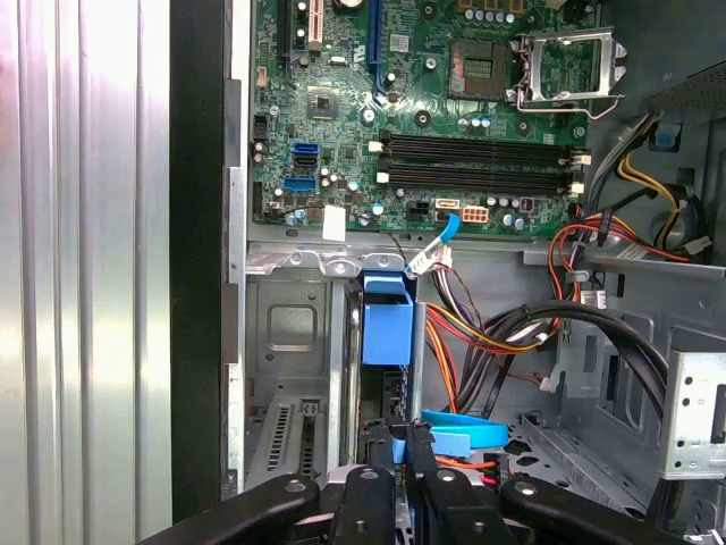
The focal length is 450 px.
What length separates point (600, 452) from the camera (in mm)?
313

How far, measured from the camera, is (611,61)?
1.018 ft

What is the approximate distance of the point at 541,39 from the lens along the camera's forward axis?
32.1cm

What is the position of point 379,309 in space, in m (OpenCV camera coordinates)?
(0.007, 0.013, 0.194)

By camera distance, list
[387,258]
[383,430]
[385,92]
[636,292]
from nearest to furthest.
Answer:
[383,430]
[387,258]
[636,292]
[385,92]

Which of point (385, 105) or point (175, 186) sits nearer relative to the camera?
point (175, 186)

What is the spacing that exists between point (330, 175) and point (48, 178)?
0.207 meters

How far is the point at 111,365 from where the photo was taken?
1.120 feet

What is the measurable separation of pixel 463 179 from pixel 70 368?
0.328 m

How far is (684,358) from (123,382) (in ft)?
1.191

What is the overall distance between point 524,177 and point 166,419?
331 mm

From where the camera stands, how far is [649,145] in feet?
1.166

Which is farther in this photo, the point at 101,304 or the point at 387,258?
the point at 101,304

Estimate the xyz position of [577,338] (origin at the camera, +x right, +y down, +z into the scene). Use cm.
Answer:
(15.0, 4.2, 31.0)

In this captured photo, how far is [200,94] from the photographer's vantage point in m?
0.162

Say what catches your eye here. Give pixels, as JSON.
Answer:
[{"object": "light-blue flat cable", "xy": [465, 429]}]

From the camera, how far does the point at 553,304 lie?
0.969 feet

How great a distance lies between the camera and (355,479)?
109 mm
